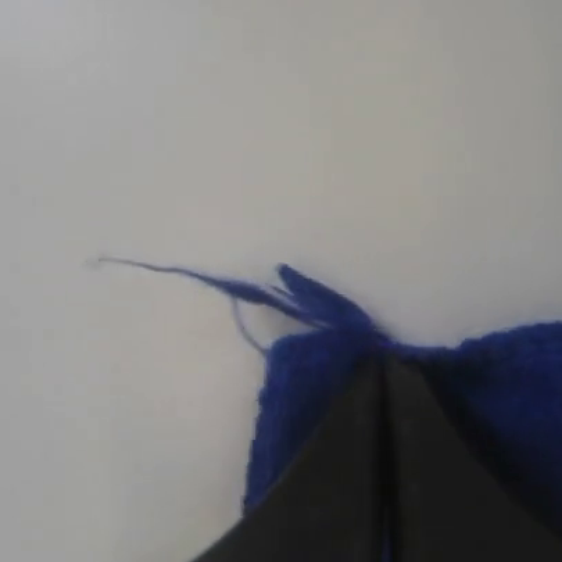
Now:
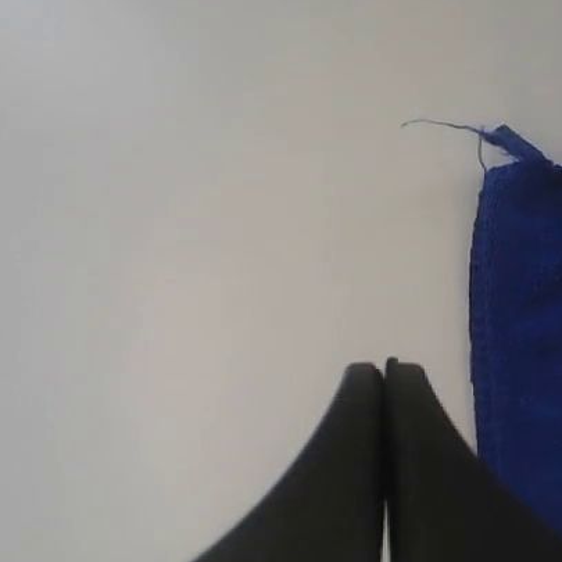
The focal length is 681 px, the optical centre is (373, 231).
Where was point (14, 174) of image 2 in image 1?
out of view
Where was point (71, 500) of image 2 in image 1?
out of view
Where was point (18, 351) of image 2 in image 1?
out of view
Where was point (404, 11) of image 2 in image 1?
out of view
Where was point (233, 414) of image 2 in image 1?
out of view
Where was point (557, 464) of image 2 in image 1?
out of view
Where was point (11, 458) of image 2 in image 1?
out of view
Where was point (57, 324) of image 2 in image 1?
out of view
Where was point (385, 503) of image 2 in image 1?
on the gripper
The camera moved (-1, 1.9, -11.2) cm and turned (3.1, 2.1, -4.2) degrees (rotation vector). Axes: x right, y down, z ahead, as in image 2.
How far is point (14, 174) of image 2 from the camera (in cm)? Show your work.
Match in image 1: out of view, so can't triangulate
Depth ~ 26.2 cm
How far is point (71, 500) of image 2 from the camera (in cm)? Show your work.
Match in image 1: out of view, so can't triangulate
Depth ~ 23.8 cm
